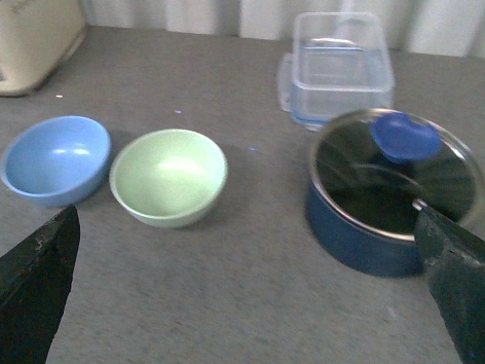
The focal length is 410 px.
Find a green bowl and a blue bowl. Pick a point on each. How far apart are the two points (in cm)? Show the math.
Green bowl: pixel (169, 176), depth ~ 52.0 cm
Blue bowl: pixel (54, 166), depth ~ 55.0 cm
Difference in the image plane ~ 15.7 cm
Depth difference = 55.0 - 52.0 = 3.0 cm
Distance = sqrt(difference in the image plane**2 + depth difference**2) = sqrt(15.7**2 + 3.0**2) = 16.0 cm
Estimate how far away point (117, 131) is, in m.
0.607
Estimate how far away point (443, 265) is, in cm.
8.9
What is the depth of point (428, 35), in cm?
65.4
